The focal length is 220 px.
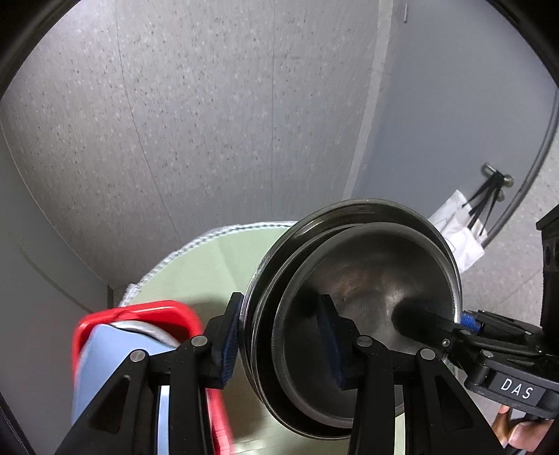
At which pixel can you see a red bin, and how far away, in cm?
(139, 315), 29.7 cm

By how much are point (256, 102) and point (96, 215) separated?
0.833 metres

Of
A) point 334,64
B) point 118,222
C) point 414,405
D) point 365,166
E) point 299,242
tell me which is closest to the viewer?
point 414,405

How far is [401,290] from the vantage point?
131 mm

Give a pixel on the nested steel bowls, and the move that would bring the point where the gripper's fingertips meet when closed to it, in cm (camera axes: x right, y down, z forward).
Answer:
(353, 277), offset (4.8, -1.4, 0.1)

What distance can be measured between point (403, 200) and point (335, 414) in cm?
115.9

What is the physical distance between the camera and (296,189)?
43.91 inches

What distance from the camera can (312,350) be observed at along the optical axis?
116mm

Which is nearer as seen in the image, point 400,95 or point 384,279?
point 384,279

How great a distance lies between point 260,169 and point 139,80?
648 millimetres

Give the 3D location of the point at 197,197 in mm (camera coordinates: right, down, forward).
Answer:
(-361, -204, 918)

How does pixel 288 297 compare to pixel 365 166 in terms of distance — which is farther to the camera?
pixel 365 166

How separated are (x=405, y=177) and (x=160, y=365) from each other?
1.185 meters

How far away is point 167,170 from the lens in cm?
75.2

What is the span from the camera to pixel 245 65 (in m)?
0.550

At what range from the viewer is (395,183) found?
1.032 meters

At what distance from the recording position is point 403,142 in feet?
2.841

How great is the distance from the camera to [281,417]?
0.312ft

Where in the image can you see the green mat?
(216,259)

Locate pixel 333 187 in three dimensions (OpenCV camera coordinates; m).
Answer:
(0.321, -0.326, 1.209)
